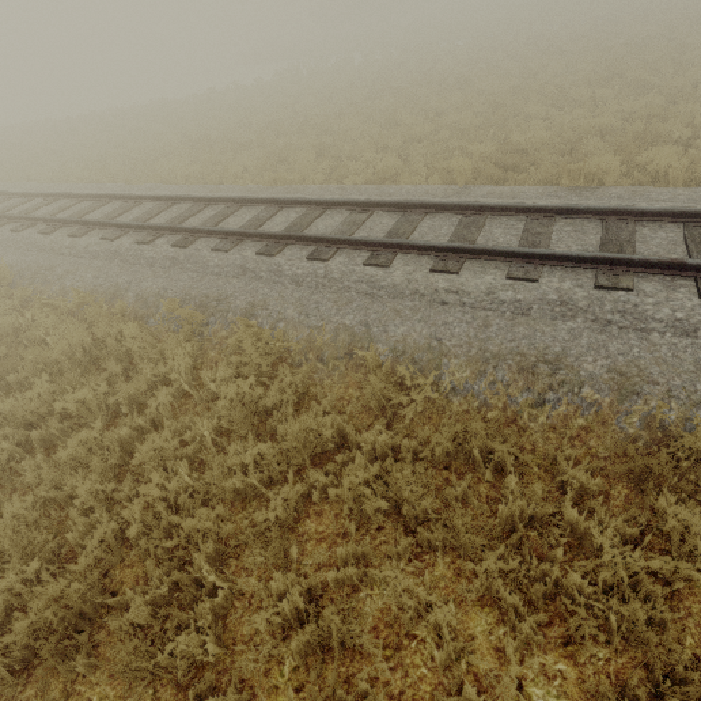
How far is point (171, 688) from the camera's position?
3.56 meters

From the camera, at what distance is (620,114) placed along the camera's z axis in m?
12.0

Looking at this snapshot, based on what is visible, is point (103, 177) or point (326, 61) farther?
point (326, 61)

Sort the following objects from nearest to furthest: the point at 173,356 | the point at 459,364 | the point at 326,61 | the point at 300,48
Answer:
the point at 459,364 < the point at 173,356 < the point at 326,61 < the point at 300,48

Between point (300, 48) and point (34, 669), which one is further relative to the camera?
point (300, 48)

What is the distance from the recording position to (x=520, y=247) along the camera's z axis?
621cm

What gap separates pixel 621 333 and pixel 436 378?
2.18 meters

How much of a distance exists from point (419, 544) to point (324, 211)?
6743mm

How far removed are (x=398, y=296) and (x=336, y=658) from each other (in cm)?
440

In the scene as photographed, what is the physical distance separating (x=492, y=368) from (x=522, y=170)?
288 inches

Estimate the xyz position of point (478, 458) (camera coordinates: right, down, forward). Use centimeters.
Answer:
(128, 108, 443)

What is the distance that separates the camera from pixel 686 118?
10.5 m

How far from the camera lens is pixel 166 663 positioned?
3.44 metres

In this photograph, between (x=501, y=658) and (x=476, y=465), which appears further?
(x=476, y=465)

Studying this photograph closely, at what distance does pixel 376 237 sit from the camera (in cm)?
767

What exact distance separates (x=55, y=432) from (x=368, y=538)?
14.4ft

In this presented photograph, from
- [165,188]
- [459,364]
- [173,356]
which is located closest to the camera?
[459,364]

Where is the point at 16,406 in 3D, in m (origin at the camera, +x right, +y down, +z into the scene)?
(-4.43, 0.74, 5.66)

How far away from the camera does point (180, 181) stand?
13.3 metres

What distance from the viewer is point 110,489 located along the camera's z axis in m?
4.81

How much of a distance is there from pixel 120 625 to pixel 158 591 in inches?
15.6

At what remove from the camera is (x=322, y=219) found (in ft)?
28.3

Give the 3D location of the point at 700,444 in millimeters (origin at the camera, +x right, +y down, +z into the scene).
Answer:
(3031, 813, 3889)
